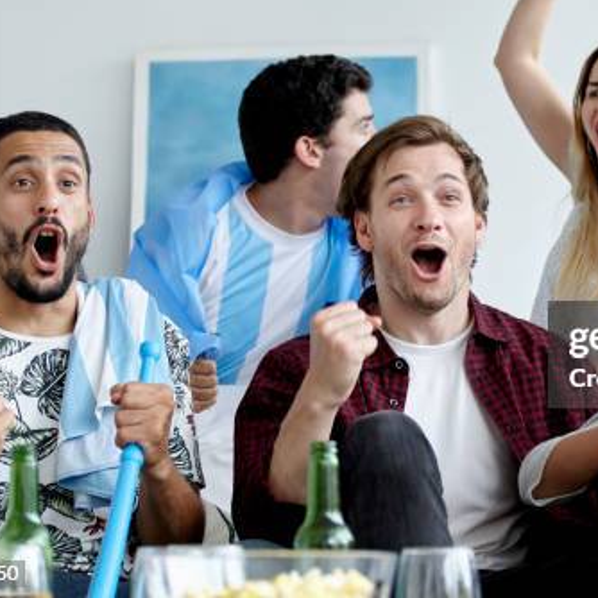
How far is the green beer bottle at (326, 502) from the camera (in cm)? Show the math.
Endpoints: (325, 440), (323, 549)
Real span ≈ 8.9 cm
Apparent span = √((325 − 323)² + (549 − 440)²) = 109 px
Focal length ≈ 1510 px
Depth = focal length × real span ÷ apparent span = 1510 × 8.9 ÷ 109 = 123.3 cm
